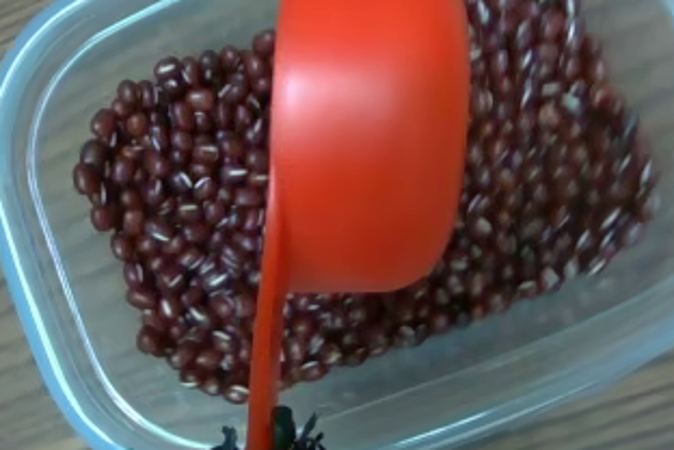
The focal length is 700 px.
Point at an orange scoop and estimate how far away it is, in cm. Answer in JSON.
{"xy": [370, 61], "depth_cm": 9.9}
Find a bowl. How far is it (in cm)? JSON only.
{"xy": [102, 40], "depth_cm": 15.6}
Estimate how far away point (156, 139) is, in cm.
18.4
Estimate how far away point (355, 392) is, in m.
0.212
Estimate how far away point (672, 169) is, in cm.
20.5
